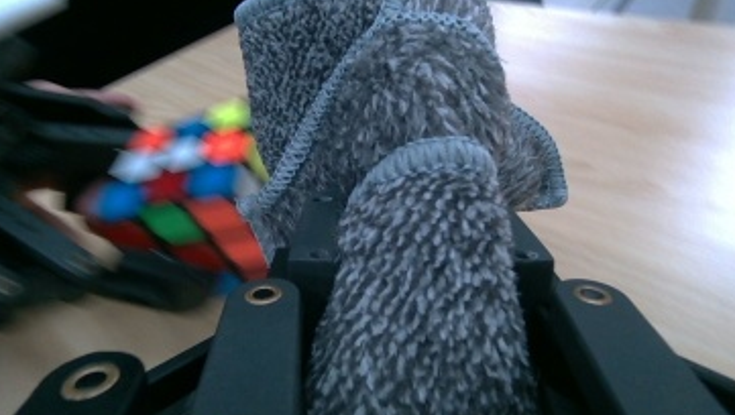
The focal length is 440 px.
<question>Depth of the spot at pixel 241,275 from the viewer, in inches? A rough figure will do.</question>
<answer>6 inches</answer>
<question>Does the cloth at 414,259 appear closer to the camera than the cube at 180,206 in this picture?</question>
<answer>yes</answer>
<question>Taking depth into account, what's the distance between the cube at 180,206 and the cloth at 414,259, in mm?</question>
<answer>105 millimetres</answer>
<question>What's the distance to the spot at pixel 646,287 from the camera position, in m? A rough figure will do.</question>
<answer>0.21 metres</answer>
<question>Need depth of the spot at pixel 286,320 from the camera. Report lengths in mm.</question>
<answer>66 millimetres</answer>
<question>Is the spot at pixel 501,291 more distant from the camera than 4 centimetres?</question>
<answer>yes</answer>
